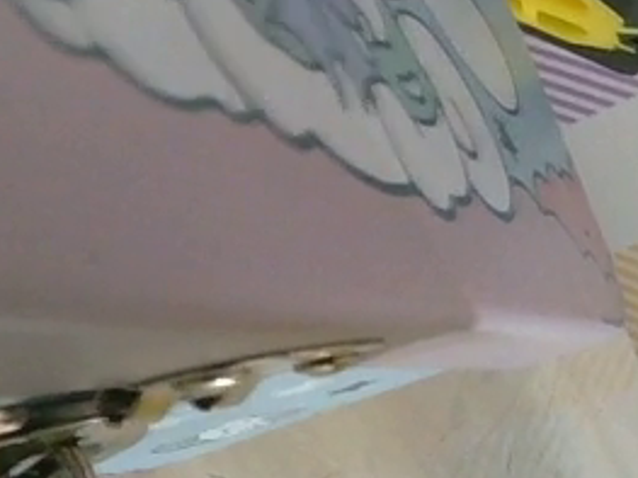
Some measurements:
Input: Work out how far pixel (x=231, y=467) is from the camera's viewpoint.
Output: 17.0 centimeters
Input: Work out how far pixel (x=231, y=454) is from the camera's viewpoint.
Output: 17.2 centimeters
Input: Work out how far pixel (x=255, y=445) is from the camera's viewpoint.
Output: 18.0 centimeters
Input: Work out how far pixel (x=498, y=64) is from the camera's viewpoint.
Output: 11.5 centimeters
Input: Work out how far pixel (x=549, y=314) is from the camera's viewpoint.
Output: 9.8 centimeters
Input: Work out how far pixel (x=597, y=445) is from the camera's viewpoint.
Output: 41.9 centimeters
